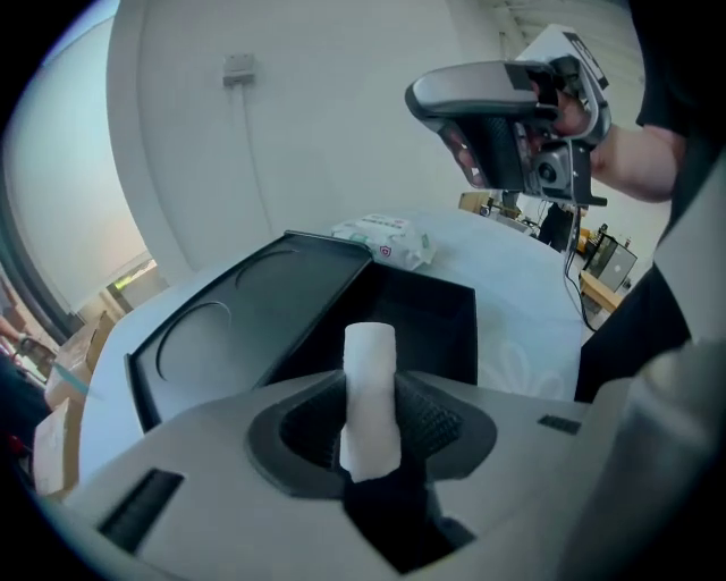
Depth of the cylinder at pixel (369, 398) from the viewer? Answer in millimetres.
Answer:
~85 millimetres
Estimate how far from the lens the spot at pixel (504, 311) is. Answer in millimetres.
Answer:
~212 millimetres
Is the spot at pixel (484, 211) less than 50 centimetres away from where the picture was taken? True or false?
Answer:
false
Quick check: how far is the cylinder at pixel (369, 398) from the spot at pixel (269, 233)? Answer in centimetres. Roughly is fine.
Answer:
~60 centimetres
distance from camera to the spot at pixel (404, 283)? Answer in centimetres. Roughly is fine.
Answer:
~21 centimetres
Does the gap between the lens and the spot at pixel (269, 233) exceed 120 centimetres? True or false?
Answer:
false
